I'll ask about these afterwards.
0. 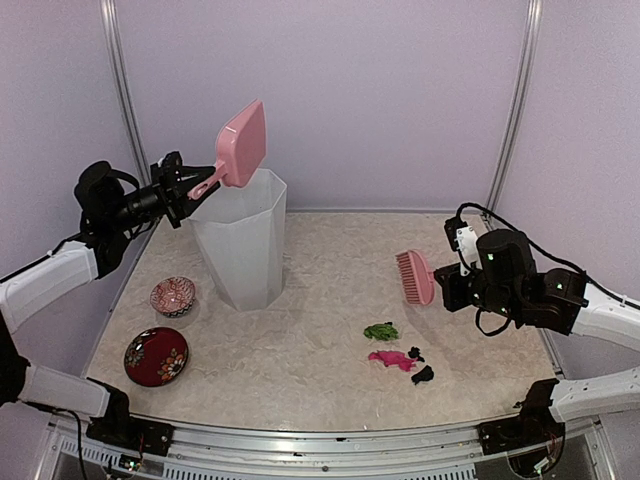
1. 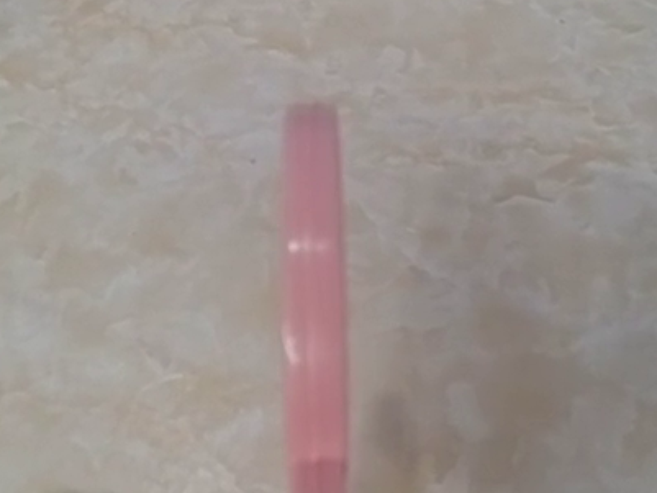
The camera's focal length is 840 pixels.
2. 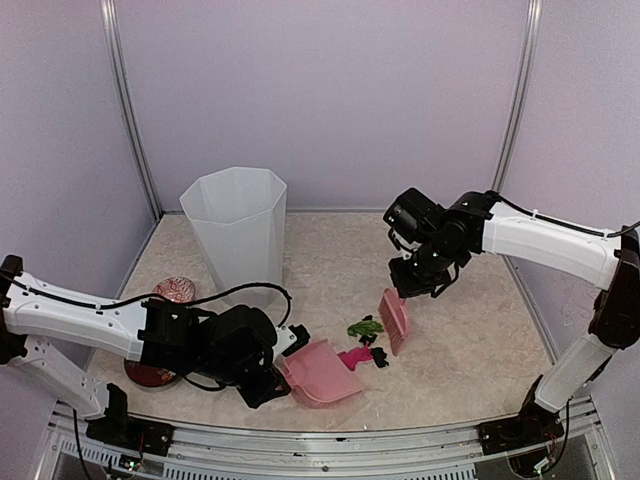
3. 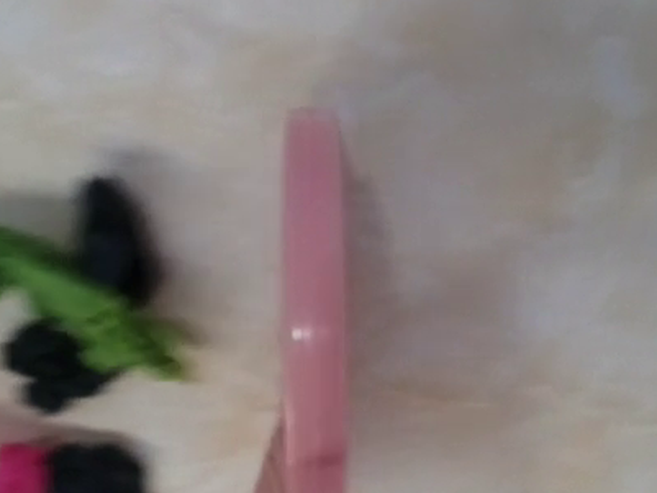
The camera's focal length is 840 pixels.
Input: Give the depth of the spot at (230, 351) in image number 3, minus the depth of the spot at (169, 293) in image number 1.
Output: -10.7 cm
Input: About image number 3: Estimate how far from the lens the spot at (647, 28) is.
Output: 23.7 cm
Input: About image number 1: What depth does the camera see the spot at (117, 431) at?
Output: 31.7 cm
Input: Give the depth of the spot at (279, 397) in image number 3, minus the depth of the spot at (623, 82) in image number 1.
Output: -16.4 cm
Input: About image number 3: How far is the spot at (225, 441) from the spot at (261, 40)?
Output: 11.7 cm
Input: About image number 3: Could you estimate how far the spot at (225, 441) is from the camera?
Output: 24.4 cm
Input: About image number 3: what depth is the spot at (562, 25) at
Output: 23.6 cm
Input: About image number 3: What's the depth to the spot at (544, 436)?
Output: 24.9 cm
